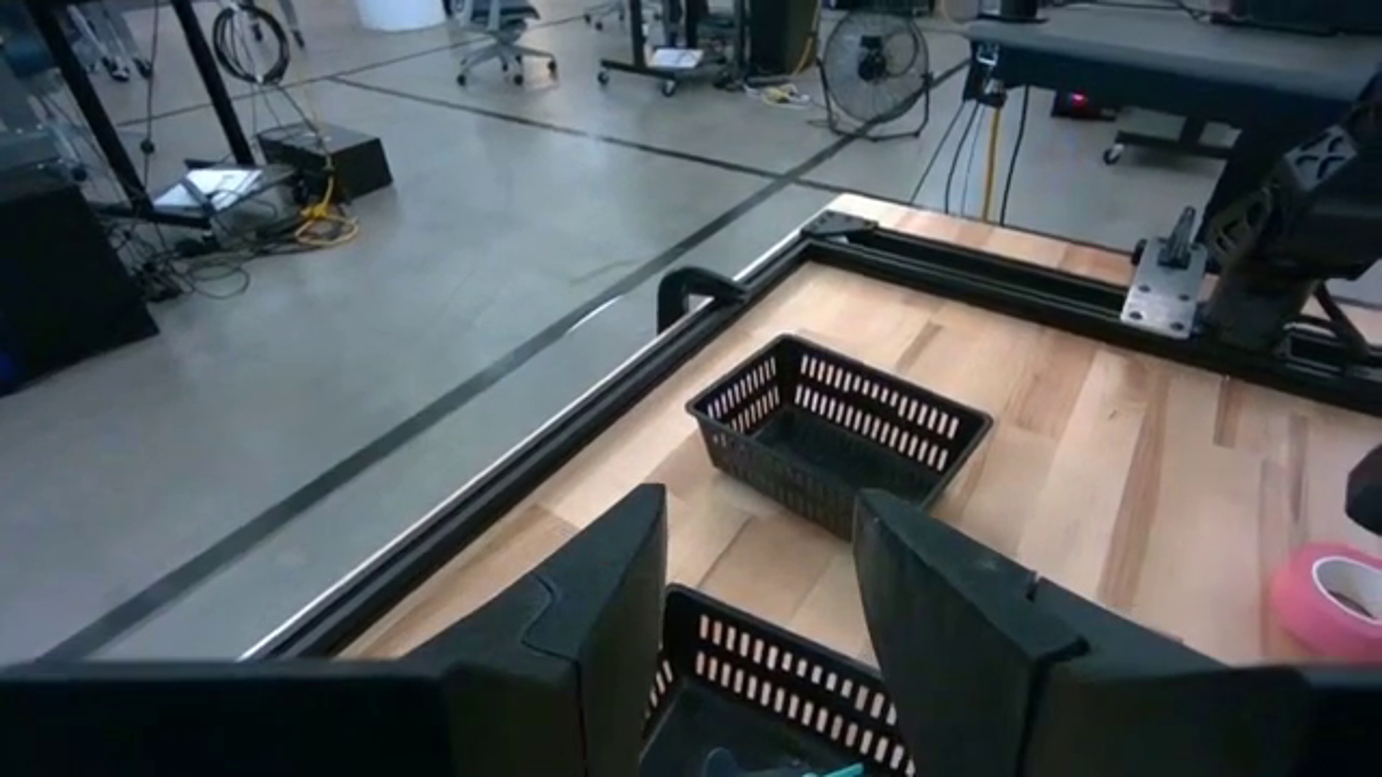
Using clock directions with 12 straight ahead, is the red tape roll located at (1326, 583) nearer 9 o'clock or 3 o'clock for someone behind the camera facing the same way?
3 o'clock

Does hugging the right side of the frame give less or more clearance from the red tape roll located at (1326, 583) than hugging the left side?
less

